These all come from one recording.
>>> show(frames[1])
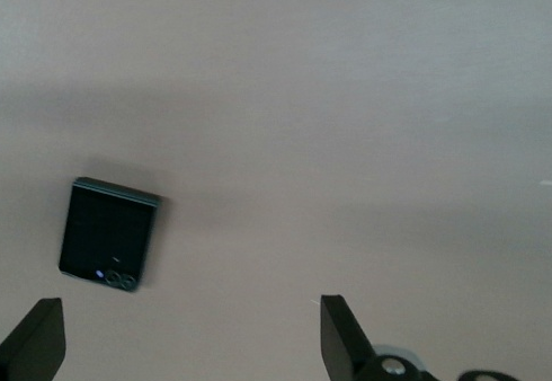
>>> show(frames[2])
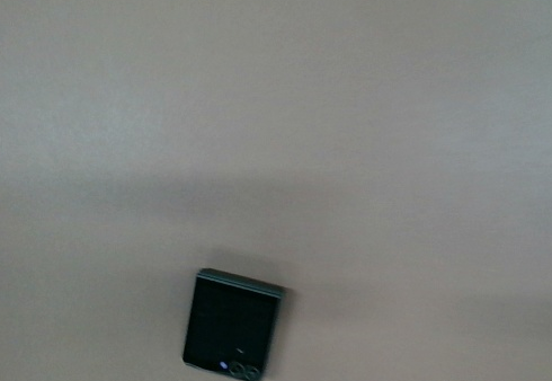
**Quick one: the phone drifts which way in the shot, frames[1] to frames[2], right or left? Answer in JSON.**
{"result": "right"}

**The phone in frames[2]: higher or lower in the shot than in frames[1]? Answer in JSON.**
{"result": "lower"}

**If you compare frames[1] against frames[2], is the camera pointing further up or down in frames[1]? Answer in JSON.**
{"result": "down"}

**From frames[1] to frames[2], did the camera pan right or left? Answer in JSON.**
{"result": "left"}

